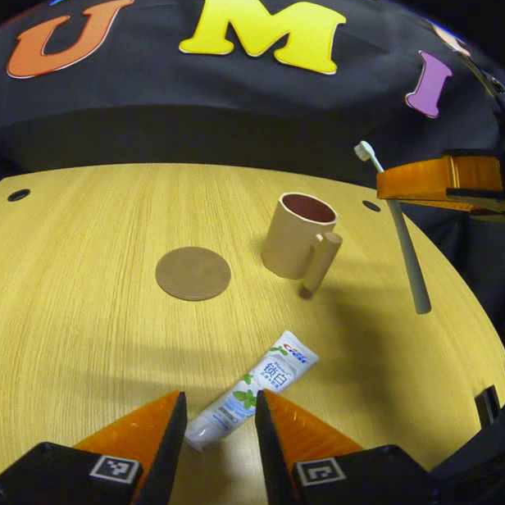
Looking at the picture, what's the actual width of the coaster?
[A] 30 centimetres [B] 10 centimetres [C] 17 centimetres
[B]
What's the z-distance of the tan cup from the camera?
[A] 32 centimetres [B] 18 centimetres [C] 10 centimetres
[A]
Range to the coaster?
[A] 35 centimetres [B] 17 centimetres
[A]
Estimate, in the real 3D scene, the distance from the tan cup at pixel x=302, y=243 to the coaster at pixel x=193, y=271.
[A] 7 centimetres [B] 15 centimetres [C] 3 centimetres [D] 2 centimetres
[B]
